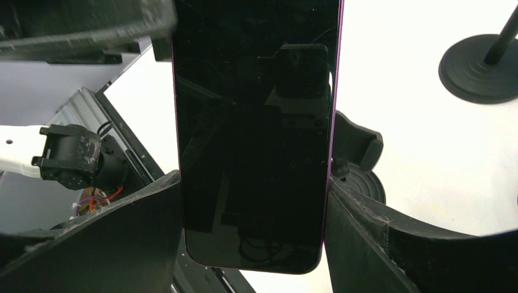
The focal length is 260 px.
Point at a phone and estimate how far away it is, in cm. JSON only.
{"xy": [256, 47], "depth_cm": 10.2}
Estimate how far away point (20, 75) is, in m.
0.55
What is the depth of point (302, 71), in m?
0.10
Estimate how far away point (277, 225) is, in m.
0.12
